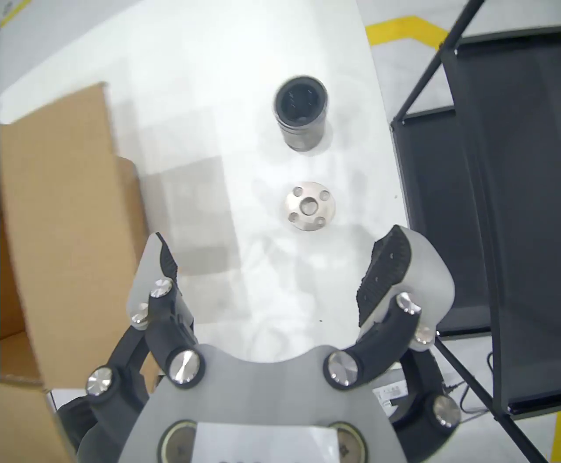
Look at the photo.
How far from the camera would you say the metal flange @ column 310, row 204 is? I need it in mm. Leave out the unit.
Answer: 253
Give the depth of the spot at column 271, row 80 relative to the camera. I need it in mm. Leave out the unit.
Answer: 259
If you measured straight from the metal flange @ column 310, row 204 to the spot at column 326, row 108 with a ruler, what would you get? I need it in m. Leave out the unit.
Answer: 0.106
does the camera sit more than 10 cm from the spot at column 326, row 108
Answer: yes
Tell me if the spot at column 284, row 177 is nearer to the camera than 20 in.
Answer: yes
